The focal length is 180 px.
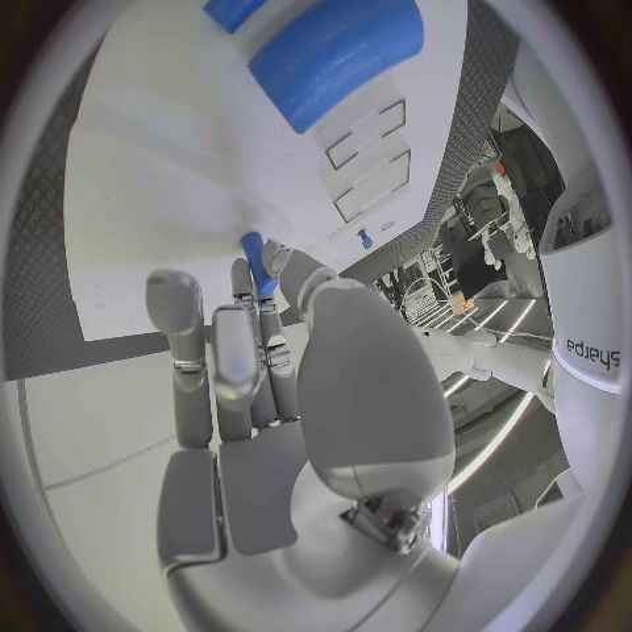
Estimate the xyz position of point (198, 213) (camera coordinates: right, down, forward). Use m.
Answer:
(-0.065, -0.048, 0.085)

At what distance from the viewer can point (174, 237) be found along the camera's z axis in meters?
0.09

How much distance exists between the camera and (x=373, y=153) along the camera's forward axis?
0.318 ft

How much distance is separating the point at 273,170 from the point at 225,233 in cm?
5.0

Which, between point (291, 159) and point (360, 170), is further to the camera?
point (360, 170)

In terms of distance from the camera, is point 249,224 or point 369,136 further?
point 249,224

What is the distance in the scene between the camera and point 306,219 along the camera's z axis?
14.2cm

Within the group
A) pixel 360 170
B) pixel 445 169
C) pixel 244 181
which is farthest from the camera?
pixel 445 169

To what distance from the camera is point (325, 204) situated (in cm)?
13.5

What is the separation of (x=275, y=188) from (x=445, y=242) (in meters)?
2.21

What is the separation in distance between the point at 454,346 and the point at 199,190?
1.812 feet

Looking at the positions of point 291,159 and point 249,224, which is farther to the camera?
point 249,224

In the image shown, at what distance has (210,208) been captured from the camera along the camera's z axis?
87 mm

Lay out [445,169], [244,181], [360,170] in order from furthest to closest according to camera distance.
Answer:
1. [445,169]
2. [360,170]
3. [244,181]

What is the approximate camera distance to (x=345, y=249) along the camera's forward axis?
0.825 ft

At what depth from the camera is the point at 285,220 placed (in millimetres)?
131

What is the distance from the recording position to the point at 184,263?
112mm

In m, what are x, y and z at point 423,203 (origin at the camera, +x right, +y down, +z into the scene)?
(0.170, -0.136, 0.215)

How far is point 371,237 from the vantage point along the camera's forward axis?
0.25 meters

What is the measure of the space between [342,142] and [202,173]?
0.08 m

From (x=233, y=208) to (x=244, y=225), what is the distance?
0.059 feet

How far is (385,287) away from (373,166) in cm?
80.9

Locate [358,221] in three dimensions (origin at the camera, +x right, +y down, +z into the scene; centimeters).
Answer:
(5.5, -8.7, 18.9)
